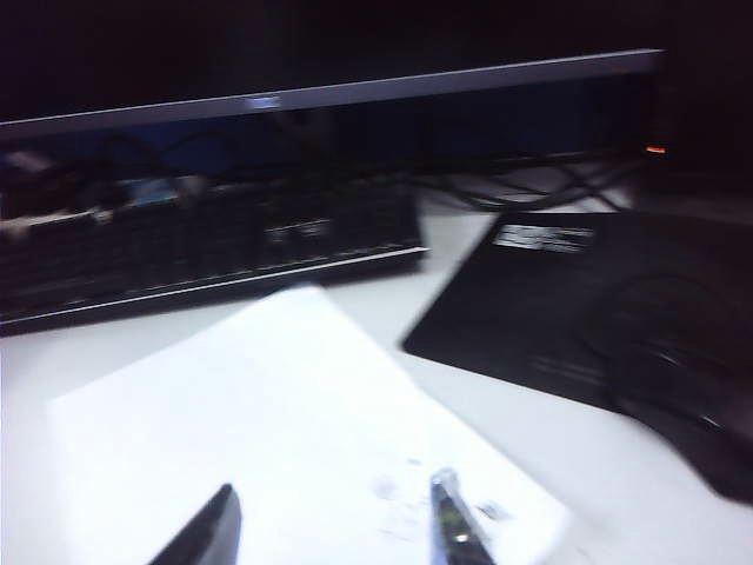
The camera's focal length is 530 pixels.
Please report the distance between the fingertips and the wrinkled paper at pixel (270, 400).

10.8 inches.

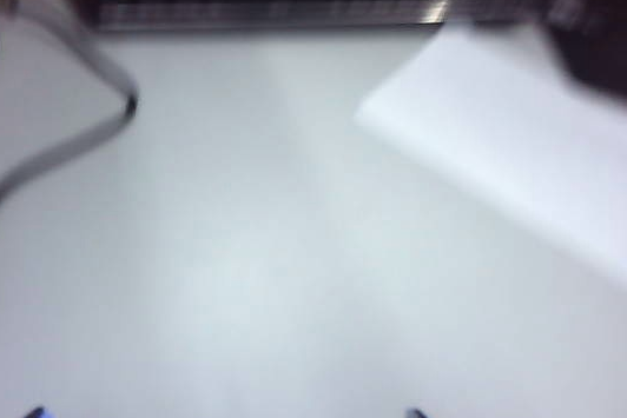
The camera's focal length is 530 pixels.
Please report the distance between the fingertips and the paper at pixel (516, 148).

13.6 inches.

